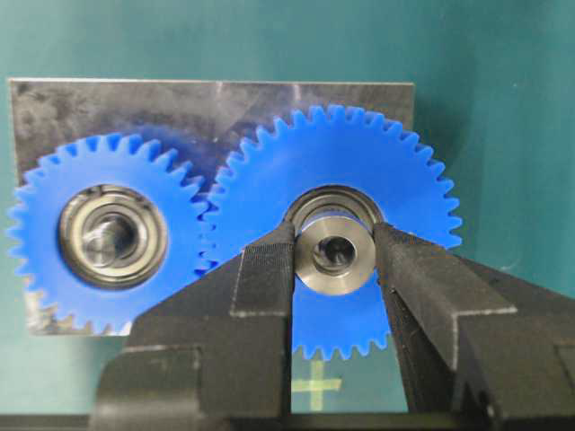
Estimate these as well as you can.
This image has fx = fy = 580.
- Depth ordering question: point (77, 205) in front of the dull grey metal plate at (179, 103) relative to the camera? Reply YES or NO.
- YES
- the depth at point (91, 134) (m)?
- 0.220 metres
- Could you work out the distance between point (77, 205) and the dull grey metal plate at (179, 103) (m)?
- 0.058 metres
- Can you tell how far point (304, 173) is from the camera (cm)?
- 18.9 centimetres
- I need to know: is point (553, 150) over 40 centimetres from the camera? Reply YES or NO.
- NO
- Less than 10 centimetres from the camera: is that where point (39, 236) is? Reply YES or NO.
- NO
